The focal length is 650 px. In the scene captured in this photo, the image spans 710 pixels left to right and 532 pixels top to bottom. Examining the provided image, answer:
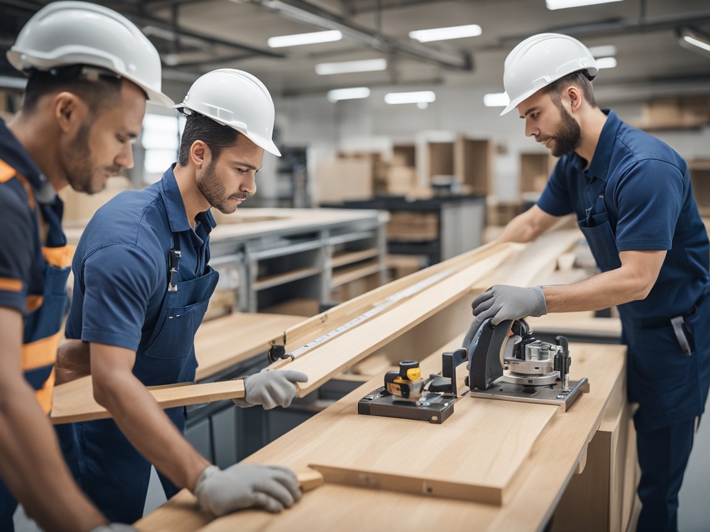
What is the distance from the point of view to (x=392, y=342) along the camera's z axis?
3258mm

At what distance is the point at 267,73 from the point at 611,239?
12034 millimetres

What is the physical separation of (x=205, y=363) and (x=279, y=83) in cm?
1229

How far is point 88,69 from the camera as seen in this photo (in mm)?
1083

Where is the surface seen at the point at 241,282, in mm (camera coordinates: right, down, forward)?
(-658, 99, 3759)

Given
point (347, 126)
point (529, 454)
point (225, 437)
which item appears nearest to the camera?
point (529, 454)

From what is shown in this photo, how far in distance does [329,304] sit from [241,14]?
6832mm

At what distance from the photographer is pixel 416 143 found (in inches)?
436

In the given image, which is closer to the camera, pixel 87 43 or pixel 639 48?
pixel 87 43

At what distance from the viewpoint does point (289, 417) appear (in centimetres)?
279

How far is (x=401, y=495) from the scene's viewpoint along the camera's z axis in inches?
48.0

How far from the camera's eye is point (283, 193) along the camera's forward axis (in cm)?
1189

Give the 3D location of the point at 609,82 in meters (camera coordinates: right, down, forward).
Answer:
(4.95, -3.56, 12.60)

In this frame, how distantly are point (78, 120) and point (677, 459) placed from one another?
2.14 metres

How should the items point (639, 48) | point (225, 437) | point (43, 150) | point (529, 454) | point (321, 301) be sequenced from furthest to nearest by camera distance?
point (639, 48), point (321, 301), point (225, 437), point (529, 454), point (43, 150)

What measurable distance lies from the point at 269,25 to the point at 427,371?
841 centimetres

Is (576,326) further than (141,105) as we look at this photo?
Yes

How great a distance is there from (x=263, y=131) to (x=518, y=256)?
2.14 m

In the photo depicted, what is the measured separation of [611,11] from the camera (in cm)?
846

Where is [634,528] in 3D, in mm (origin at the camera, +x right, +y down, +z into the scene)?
(1065, 1000, 2469)

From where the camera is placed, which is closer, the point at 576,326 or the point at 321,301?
the point at 576,326

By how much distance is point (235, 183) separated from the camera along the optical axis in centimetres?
164

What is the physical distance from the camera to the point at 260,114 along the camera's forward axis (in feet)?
5.51
